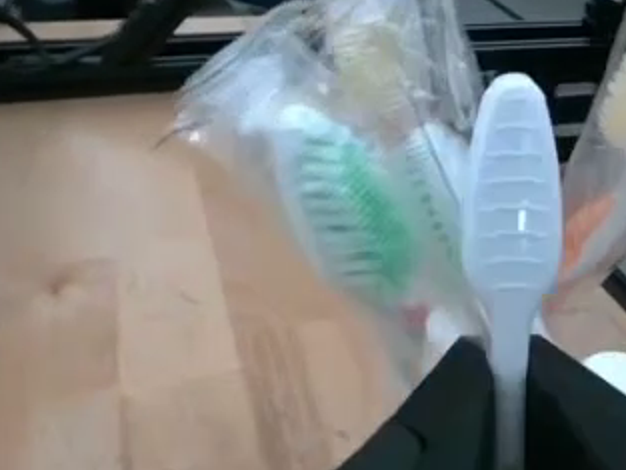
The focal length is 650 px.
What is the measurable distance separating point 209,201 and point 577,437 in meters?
0.35

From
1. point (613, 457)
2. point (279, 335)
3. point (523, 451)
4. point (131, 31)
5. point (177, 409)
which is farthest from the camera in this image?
point (131, 31)

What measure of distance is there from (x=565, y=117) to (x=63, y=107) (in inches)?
17.15

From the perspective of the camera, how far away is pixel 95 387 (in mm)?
282

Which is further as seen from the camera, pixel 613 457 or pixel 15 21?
pixel 15 21

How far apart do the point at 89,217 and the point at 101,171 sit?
0.177 ft

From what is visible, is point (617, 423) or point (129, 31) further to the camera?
point (129, 31)

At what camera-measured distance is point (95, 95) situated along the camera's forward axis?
52.8 cm

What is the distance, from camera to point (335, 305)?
0.32 meters

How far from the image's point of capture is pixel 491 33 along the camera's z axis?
0.61 metres

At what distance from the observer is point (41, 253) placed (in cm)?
36.2

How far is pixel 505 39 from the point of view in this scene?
2.002 ft

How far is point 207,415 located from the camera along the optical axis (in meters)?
0.27

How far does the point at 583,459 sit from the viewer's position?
64mm

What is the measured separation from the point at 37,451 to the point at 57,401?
23 millimetres

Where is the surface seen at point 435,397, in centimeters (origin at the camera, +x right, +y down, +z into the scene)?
(1.5, 2.0, 7.8)

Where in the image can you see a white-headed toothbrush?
(513, 197)

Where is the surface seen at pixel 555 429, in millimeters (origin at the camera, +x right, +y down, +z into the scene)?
(29, 24, 74)
